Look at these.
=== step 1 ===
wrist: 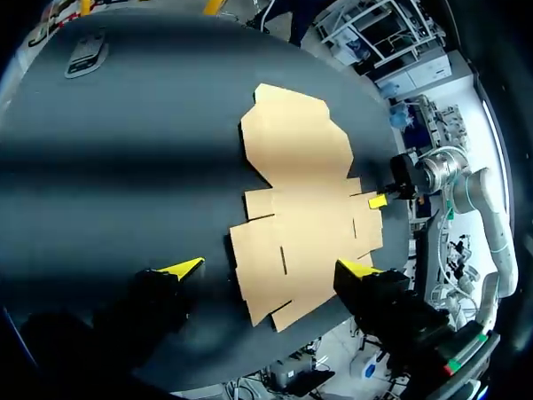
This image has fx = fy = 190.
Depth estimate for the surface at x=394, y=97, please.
Looking through the camera, the surface at x=394, y=97 is about 308.6 centimetres away.
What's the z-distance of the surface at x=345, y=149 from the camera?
The picture puts the surface at x=345, y=149 at a depth of 38.2 centimetres.
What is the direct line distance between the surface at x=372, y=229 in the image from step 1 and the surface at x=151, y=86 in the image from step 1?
The estimated distance from the surface at x=151, y=86 in the image from step 1 to the surface at x=372, y=229 in the image from step 1 is 52.9 centimetres.
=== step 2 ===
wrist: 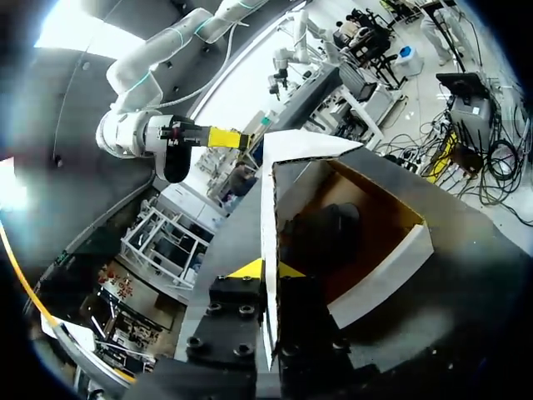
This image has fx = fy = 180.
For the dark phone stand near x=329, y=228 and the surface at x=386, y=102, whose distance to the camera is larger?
Checking the dark phone stand near x=329, y=228 against the surface at x=386, y=102, the farther from the camera turns out to be the surface at x=386, y=102.
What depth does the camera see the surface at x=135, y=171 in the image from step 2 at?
Relative to the camera, the surface at x=135, y=171 in the image from step 2 sits at a depth of 370.9 centimetres.
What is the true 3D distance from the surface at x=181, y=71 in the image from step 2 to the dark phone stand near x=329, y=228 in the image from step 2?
The distance from the surface at x=181, y=71 in the image from step 2 to the dark phone stand near x=329, y=228 in the image from step 2 is 469.9 centimetres.
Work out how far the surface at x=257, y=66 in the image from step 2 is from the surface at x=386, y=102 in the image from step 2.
Measured point to point, the surface at x=257, y=66 in the image from step 2 and the surface at x=386, y=102 in the image from step 2 are 390.9 centimetres apart.
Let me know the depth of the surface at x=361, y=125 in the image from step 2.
As far as I can tell, the surface at x=361, y=125 in the image from step 2 is 155.9 centimetres from the camera.
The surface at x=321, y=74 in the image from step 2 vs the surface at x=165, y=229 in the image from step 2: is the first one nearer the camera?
yes
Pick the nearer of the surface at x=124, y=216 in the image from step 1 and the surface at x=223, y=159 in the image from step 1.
Measured from the camera, the closer of the surface at x=124, y=216 in the image from step 1 and the surface at x=223, y=159 in the image from step 1 is the surface at x=124, y=216 in the image from step 1.
